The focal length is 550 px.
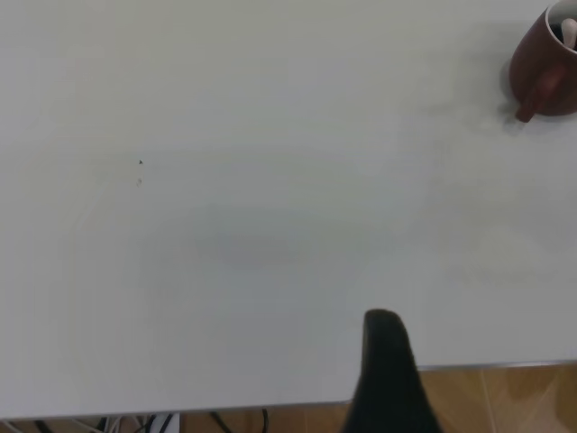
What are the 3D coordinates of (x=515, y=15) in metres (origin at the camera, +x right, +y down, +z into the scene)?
(0.251, -0.237, 0.636)

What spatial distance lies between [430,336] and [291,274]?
0.427ft

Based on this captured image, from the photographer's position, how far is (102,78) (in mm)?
581

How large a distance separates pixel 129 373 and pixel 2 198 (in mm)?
210

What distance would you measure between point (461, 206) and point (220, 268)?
234mm

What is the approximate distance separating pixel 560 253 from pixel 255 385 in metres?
0.299

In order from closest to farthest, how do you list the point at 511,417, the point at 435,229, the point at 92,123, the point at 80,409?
1. the point at 80,409
2. the point at 435,229
3. the point at 92,123
4. the point at 511,417

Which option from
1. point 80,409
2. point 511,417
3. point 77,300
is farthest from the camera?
point 511,417

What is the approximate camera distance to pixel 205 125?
0.559 m

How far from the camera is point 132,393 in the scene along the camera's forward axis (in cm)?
44.6

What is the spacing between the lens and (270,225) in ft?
1.685

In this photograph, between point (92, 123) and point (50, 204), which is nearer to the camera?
point (50, 204)

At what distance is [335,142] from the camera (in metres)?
0.555

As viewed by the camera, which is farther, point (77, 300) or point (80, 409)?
point (77, 300)

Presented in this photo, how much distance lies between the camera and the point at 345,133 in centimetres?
56.0

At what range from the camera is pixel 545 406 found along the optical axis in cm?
129.6

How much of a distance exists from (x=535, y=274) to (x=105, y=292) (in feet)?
1.248

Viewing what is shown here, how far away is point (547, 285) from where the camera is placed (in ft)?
1.627

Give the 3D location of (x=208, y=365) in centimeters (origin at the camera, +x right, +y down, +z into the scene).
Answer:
(-7.1, 11.8, 45.7)

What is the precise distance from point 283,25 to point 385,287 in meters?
0.321

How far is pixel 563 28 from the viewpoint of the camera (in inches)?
21.45

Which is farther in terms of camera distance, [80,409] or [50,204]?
[50,204]

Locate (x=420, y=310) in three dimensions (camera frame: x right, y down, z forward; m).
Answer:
(0.109, 0.076, 0.482)
